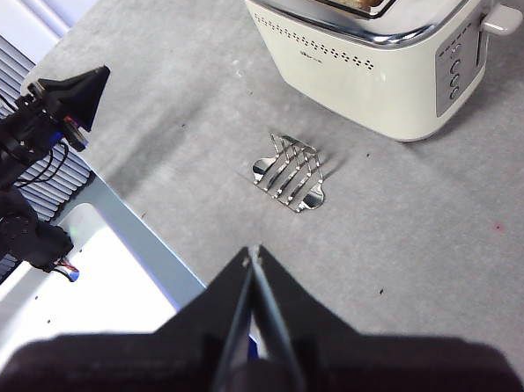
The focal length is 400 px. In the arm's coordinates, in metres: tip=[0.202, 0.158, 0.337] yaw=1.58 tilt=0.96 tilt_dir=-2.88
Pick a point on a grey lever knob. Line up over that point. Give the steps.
Grey lever knob: pixel (504, 20)
Going straight down, the gripper lands at: (361, 377)
Gap right in the image ≈ 0.171 m
Gap up in the image ≈ 0.263 m
Image right, in the arm's axes = (cos(yaw), sin(yaw)) = (cos(1.58), sin(1.58)) = (-0.009, 1.000)
Image up, in the arm's axes = (-sin(yaw), cos(yaw)) = (-1.000, -0.009)
Move = gap right * image right + gap up * image up = 0.171 * (-0.009, 1.000) + 0.263 * (-1.000, -0.009) = (-0.265, 0.169) m
New position = tip + move = (0.202, 0.158) + (-0.265, 0.169) = (-0.063, 0.327) m
Distance to move = sqrt((-0.265)^2 + 0.169^2) = 0.314 m
Lined up before moving (within 0.02 m)? 0.314 >= 0.02, so no
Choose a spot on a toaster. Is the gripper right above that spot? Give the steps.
Toaster: pixel (394, 66)
Going straight down, the gripper lands at: (361, 377)
Gap right in the image ≈ 0.074 m
Gap up in the image ≈ 0.231 m
Image right, in the arm's axes = (cos(yaw), sin(yaw)) = (cos(1.58), sin(1.58)) = (-0.009, 1.000)
Image up, in the arm's axes = (-sin(yaw), cos(yaw)) = (-1.000, -0.009)
Move = gap right * image right + gap up * image up = 0.074 * (-0.009, 1.000) + 0.231 * (-1.000, -0.009) = (-0.232, 0.072) m
New position = tip + move = (0.202, 0.158) + (-0.232, 0.072) = (-0.030, 0.230) m
Distance to move = sqrt((-0.232)^2 + 0.072^2) = 0.243 m
Lined up (within 0.02 m)? 0.243 >= 0.02, so no
